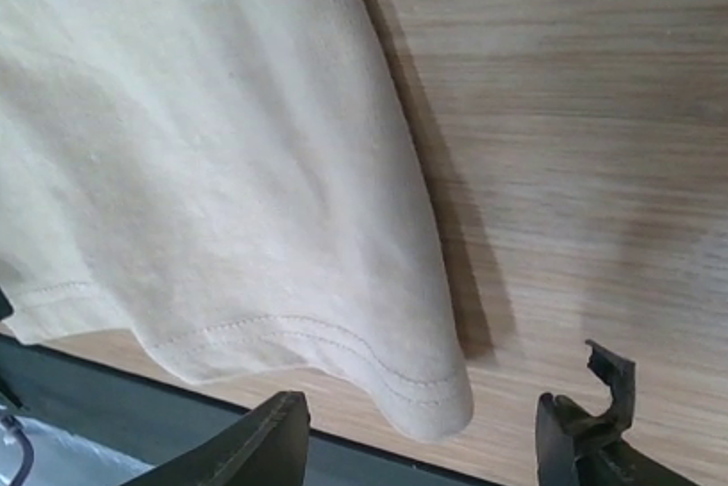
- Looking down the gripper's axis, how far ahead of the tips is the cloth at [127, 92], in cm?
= 6.2
